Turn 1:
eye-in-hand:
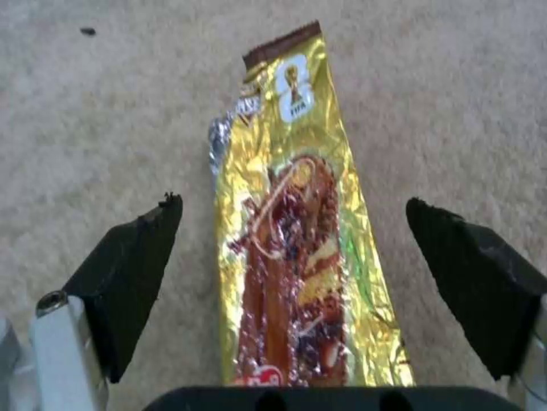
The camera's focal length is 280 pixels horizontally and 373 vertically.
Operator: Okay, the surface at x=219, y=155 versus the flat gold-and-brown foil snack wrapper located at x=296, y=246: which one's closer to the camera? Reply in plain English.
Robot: Going with the flat gold-and-brown foil snack wrapper located at x=296, y=246.
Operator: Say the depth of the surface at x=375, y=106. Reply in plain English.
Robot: Around 7.5 in.
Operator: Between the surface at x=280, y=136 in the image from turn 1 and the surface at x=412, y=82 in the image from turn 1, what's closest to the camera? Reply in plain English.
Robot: That would be the surface at x=280, y=136 in the image from turn 1.
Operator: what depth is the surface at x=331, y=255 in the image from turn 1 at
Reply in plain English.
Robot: Estimated at 5.0 in.
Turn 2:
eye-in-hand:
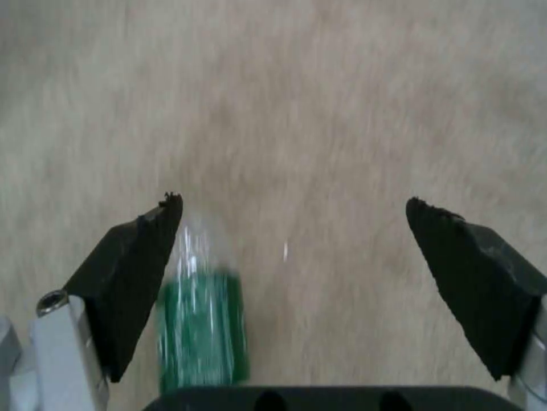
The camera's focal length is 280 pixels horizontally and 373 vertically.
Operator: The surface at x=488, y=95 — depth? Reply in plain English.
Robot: Depth: 13.8 in.
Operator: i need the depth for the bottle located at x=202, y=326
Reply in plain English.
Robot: Approximately 6.6 in.
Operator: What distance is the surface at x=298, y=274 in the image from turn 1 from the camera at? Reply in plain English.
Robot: Around 5.0 in.
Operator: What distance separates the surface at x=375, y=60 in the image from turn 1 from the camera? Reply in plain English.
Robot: Somewhere near 8.1 in.
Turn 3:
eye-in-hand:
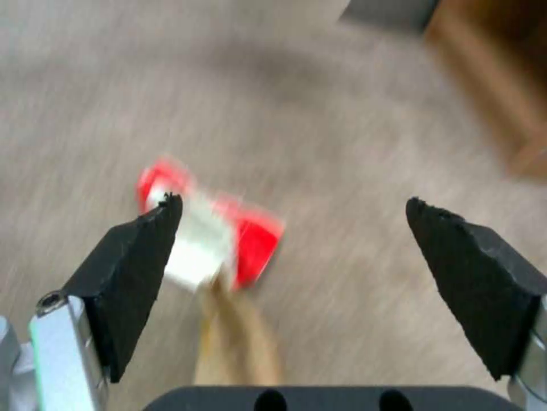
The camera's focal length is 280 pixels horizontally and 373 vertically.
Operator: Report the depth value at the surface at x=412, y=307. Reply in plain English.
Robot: 13.7 in.
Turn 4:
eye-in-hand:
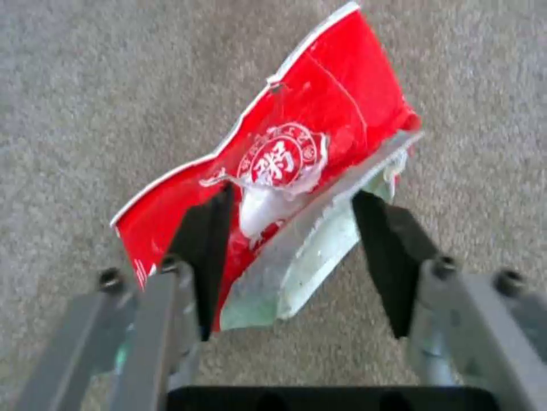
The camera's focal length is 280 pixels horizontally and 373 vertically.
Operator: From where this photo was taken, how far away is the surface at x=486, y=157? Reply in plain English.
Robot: I'd estimate 7.1 in.
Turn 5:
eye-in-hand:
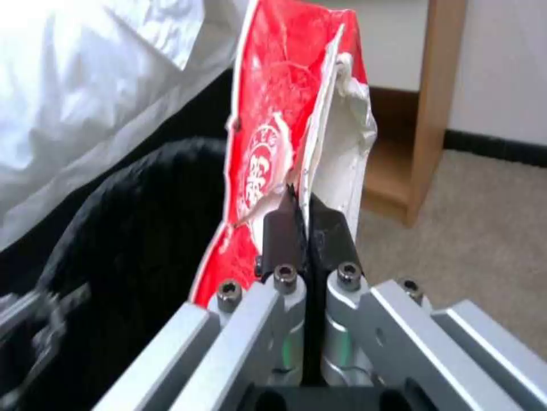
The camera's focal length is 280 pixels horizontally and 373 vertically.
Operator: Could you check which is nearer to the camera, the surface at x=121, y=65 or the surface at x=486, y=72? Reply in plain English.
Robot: The surface at x=121, y=65 is closest.
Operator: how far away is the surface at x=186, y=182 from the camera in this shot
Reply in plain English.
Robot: Roughly 11.6 in from the viewpoint.
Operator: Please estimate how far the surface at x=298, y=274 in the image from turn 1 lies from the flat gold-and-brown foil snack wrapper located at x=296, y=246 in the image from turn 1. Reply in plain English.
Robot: I get 0.4 in.
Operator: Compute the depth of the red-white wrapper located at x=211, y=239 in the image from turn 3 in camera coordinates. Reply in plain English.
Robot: Close to 11.3 in.
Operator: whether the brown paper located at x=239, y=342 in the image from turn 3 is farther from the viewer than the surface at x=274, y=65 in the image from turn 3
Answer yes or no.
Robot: No
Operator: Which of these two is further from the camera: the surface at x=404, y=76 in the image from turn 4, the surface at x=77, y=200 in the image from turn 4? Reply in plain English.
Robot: the surface at x=404, y=76 in the image from turn 4
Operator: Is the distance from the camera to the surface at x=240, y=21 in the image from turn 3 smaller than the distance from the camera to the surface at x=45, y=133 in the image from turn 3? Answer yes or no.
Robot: No
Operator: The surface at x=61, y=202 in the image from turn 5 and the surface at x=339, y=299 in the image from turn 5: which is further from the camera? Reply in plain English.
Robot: The surface at x=61, y=202 in the image from turn 5 sits farther back.
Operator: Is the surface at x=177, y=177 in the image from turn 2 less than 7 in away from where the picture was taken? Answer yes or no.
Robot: No
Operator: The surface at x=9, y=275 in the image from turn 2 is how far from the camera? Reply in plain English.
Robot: Approximately 8.8 in.
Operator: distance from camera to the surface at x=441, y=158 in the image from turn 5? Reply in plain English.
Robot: Maybe 33.3 in.
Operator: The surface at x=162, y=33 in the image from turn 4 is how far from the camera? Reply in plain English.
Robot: I'd estimate 6.9 in.
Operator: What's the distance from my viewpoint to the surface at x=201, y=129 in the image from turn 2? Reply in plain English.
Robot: About 11.5 in.
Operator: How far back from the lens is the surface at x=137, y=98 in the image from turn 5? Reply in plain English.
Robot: Somewhere near 19.8 in.
